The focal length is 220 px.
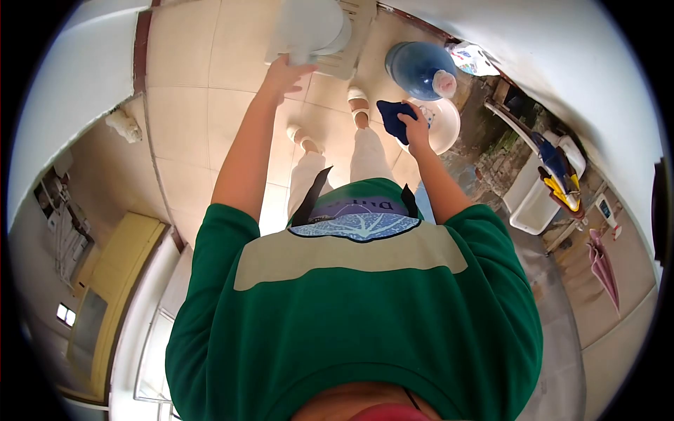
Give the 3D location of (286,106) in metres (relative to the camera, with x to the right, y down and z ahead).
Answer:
(-0.294, -0.592, 1.091)

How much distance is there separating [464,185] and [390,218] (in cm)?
133.4

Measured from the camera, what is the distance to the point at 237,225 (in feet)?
0.84

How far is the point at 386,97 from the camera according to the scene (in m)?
0.93

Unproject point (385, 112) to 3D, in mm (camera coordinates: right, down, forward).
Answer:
(121, -254, 500)

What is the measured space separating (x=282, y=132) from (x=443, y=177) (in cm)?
105.3

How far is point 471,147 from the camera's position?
1.08 metres

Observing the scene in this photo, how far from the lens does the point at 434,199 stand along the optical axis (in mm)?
386

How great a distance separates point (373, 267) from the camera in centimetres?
18.8

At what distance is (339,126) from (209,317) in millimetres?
1066

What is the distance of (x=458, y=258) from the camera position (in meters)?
0.20

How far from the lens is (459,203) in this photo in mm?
364

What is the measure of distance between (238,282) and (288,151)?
1.15m

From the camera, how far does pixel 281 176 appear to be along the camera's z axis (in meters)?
1.30

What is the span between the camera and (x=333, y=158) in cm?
115.9

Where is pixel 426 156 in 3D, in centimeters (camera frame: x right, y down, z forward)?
(17.9, -11.2, 40.4)

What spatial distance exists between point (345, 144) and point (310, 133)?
0.21 metres
